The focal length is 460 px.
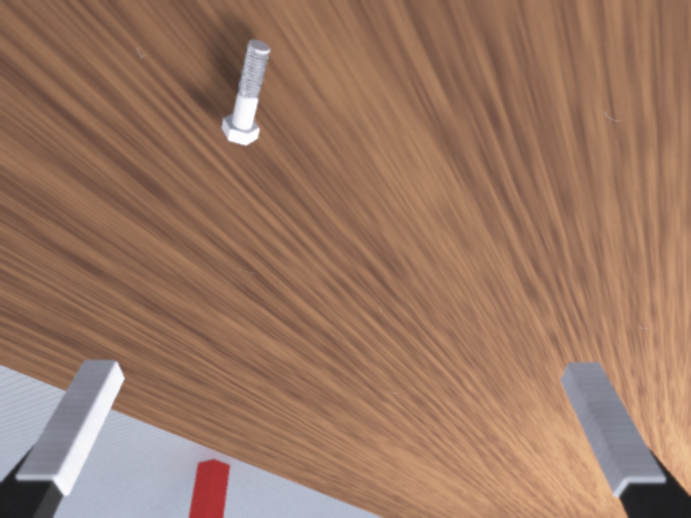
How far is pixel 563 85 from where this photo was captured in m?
0.184

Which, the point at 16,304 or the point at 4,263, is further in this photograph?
the point at 16,304

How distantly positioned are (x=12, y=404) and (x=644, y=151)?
9.054ft

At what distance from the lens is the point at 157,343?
0.327m

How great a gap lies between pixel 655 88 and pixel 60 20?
0.744 feet

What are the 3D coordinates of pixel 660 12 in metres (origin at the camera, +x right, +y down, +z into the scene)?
(0.112, -0.088, 0.164)

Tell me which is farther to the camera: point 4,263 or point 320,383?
point 320,383

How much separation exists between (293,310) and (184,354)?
100 millimetres

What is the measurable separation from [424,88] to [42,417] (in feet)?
9.250

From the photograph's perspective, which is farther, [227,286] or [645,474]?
[227,286]

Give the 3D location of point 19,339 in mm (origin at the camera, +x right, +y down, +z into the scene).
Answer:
(-225, 55, 318)

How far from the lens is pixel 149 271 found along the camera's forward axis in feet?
0.873

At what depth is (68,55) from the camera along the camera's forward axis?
0.558 feet

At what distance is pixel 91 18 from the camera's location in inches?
6.31

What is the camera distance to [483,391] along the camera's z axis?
0.403 meters

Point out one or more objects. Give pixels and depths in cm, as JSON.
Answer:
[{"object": "bolt", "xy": [247, 95], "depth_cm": 17.3}]

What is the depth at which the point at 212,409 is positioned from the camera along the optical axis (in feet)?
1.367

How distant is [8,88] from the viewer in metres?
0.179
